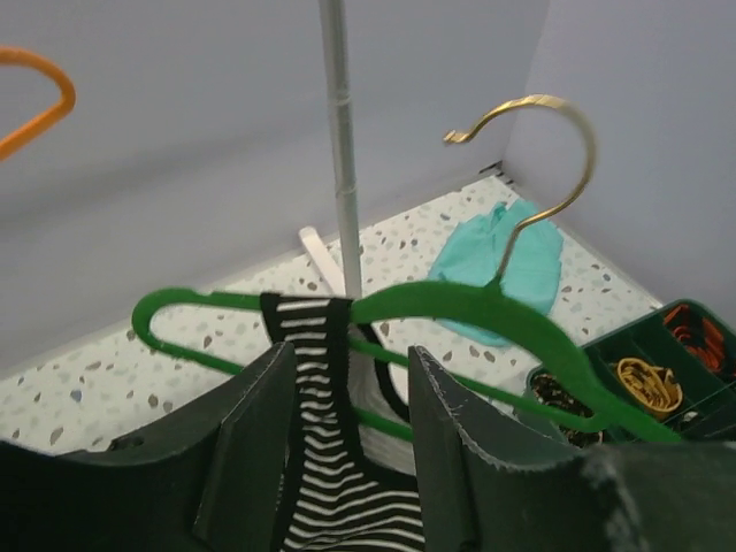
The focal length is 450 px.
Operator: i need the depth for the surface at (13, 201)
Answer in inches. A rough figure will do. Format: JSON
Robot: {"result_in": 19}
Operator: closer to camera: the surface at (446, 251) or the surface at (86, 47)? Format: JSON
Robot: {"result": "surface at (86, 47)"}
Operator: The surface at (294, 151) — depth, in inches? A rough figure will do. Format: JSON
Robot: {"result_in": 26}
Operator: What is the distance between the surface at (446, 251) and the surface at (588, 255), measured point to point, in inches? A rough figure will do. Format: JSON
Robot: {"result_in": 10}
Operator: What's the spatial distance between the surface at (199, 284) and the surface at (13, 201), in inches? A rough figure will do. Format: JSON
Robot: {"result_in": 11}
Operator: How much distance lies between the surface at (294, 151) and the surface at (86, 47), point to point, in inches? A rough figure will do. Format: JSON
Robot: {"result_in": 11}
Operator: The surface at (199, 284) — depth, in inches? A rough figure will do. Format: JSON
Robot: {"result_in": 28}
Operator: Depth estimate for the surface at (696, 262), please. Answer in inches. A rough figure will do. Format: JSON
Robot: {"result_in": 27}
